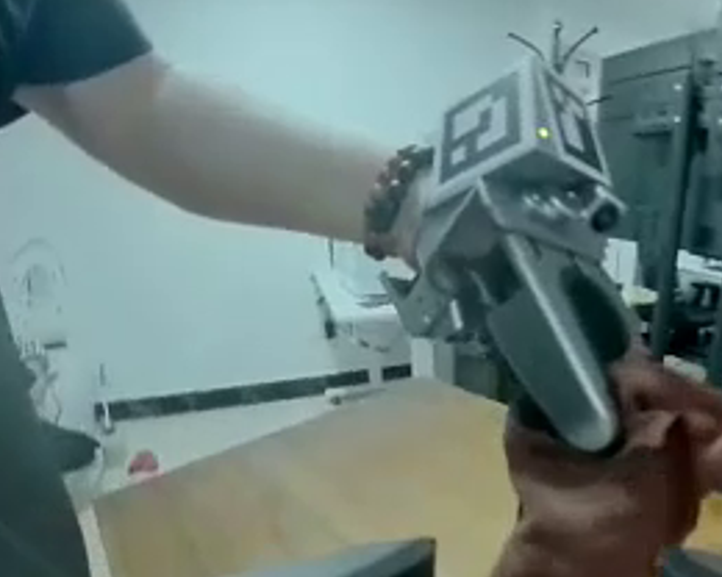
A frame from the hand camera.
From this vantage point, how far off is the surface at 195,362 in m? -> 2.45 m
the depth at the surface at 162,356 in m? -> 2.43 m
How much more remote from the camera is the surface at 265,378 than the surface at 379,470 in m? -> 1.97 m
